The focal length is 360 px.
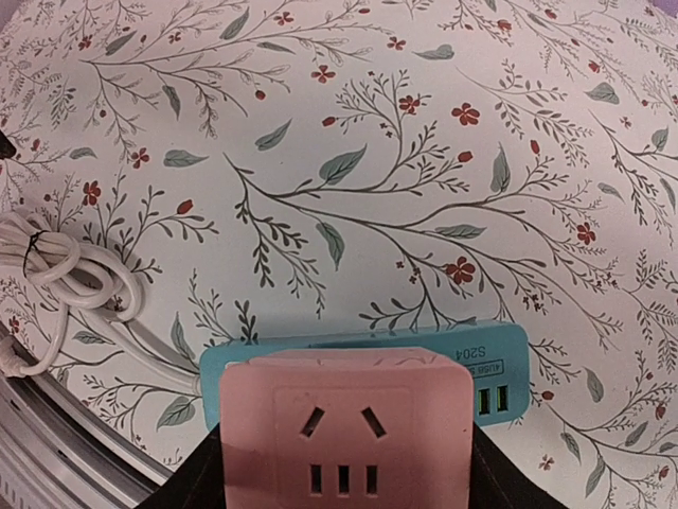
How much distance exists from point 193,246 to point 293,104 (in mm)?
105

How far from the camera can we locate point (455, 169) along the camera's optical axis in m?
0.197

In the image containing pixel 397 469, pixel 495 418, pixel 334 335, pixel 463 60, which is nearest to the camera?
pixel 397 469

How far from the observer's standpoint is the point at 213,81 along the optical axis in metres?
0.215

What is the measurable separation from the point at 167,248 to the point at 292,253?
0.078 metres

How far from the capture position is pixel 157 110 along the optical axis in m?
0.215

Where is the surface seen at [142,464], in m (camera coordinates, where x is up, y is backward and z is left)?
(-0.137, -0.181, 0.128)

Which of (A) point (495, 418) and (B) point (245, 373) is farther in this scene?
(A) point (495, 418)

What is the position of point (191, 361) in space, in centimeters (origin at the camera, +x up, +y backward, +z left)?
(-6.2, -19.0, 8.6)

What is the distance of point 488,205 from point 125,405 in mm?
253

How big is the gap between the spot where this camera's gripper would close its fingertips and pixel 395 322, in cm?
9.9

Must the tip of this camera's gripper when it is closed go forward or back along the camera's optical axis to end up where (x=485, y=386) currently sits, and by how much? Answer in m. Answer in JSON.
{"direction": "forward", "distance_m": 0.056}

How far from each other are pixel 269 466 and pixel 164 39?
11.43 inches

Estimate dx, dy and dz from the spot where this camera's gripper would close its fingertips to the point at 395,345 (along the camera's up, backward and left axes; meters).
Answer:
(0.012, -0.063, -0.023)

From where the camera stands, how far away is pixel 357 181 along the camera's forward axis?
0.199 m

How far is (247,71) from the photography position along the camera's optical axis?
0.704ft

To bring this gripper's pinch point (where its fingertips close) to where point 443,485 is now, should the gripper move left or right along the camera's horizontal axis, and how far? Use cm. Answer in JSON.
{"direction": "right", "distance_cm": 2.2}

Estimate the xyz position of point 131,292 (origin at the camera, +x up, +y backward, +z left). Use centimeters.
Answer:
(-2.3, -18.8, 12.3)

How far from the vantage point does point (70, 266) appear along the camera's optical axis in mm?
171

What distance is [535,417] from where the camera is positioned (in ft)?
0.571

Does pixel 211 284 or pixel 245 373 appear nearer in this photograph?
pixel 245 373

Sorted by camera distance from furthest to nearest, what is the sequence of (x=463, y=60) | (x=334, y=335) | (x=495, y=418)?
(x=463, y=60) → (x=334, y=335) → (x=495, y=418)

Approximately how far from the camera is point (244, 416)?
0.075 m

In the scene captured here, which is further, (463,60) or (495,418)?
(463,60)

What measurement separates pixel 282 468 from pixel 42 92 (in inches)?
14.24

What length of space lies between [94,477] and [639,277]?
15.62 inches

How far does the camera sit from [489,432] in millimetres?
175
